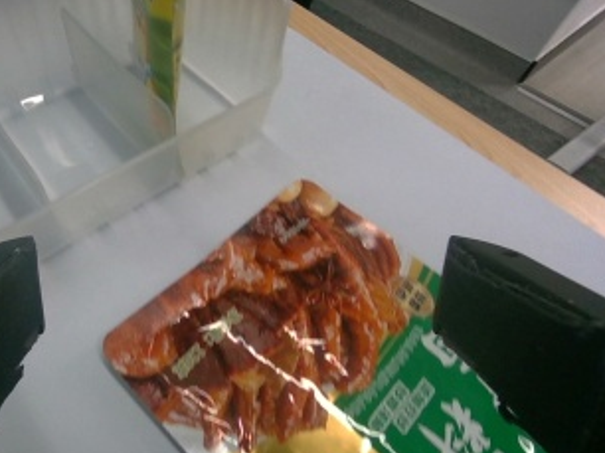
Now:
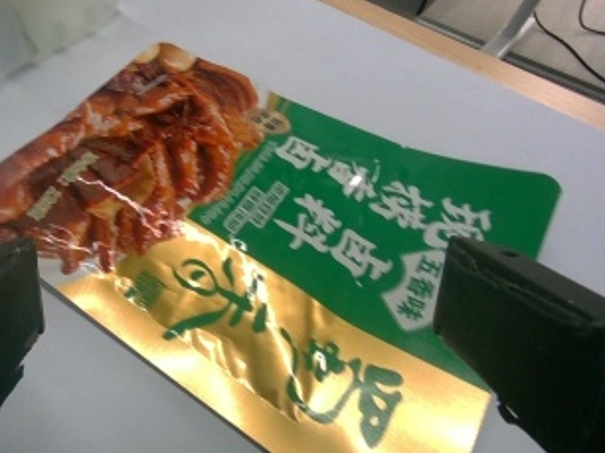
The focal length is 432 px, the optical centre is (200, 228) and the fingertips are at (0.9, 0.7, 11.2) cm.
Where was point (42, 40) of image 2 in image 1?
[190, 164]
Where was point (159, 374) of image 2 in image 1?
out of view
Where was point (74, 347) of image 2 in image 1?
out of view
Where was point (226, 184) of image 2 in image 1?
[370, 373]
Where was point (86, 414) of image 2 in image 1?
out of view
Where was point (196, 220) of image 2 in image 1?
[340, 412]
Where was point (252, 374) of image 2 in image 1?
out of view
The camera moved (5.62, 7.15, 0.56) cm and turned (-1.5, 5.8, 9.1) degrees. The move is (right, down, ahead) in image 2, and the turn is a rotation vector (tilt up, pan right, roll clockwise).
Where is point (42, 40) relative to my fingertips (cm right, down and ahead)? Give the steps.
In image 1: (190, 164)
Lens distortion: small
Without the rotation = (190, 164) rotated by (1.5, -5.8, -9.1) degrees = (135, 158)
Disparity in y = 158 - 40 = 118 px
Pixels from centre = 158 - 228 = -70 px
Depth = (focal length * move down - pixels from centre * move ahead) / disparity = (432 * 7.15 - (-70) * 0.56) / 118 = (3088.8 - (-39.2)) / 118 = 3128 / 118 = 26.5 cm
Right of the camera: about -9.8 cm
Down from the camera: about -11.7 cm
Offset = (right, down, depth) - fingertips = (-9.8, -11.7, 26.5) - (0.9, 0.7, 11.2) = (-10.7, -12.4, 15.3) cm
Between the fingers? no
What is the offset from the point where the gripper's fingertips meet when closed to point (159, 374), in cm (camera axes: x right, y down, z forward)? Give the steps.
In image 1: out of view, so can't triangulate
Depth: about 16.9 cm
Right of the camera = (x - centre x) * depth / focal length = (159 - 200) * 16.9 / 432 = -1.6 cm
Down from the camera = (y - centre y) * depth / focal length = (374 - 228) * 16.9 / 432 = 5.7 cm
Offset = (right, down, depth) - fingertips = (-1.6, 5.7, 16.9) - (0.9, 0.7, 11.2) = (-2.5, 5.0, 5.7) cm
Between the fingers? no
